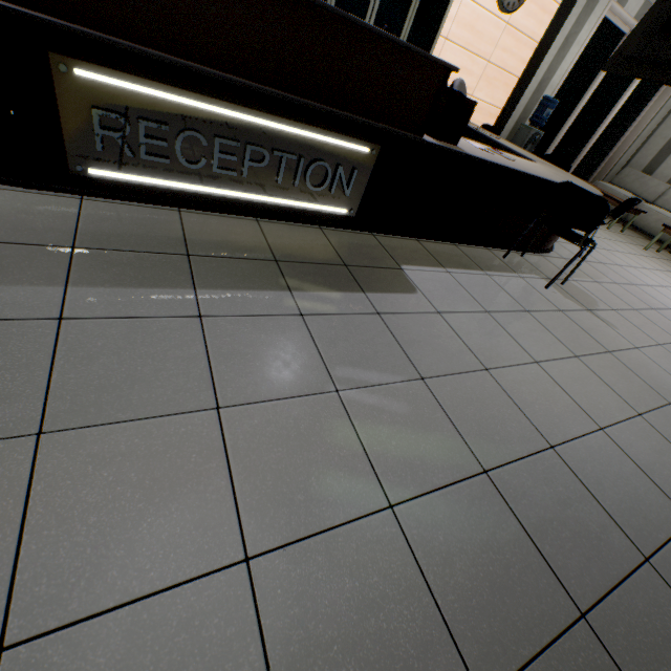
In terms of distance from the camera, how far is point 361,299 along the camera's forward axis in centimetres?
207

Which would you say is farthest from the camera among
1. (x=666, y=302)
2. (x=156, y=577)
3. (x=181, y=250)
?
(x=666, y=302)

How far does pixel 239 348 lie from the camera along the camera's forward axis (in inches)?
57.7

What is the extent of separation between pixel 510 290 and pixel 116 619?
3.15 m

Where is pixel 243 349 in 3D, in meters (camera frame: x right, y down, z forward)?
(-0.40, 0.06, 1.47)

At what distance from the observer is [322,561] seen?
0.98 meters

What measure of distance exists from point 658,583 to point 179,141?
2975mm

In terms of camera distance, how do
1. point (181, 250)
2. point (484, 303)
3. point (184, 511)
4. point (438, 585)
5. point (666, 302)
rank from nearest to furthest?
point (184, 511) → point (438, 585) → point (181, 250) → point (484, 303) → point (666, 302)

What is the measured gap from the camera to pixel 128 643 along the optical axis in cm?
74

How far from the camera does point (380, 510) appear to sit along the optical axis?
1146 millimetres

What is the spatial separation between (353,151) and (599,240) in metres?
5.91

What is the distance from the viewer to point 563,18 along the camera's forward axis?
559cm

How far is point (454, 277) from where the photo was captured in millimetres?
2770

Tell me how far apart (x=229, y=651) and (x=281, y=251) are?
190 centimetres

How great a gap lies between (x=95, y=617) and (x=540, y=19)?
8459 mm

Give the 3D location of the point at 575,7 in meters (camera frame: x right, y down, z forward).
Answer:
(3.98, -5.45, 5.58)

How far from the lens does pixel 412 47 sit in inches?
76.3

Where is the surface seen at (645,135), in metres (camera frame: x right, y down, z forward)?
(7.78, -5.01, 8.42)

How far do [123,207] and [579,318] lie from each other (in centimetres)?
363

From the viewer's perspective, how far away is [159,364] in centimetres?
128

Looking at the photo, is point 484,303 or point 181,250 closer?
point 181,250

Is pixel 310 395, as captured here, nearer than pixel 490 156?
Yes
